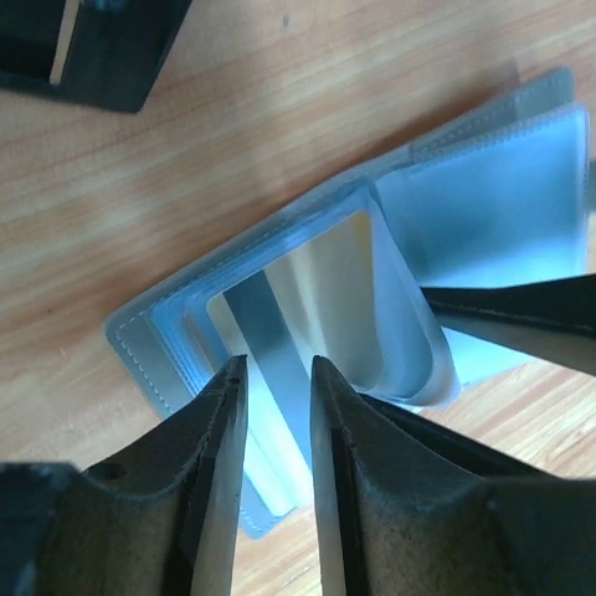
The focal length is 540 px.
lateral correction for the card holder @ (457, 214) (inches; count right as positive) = +2.2
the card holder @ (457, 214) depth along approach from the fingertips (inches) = 1.8
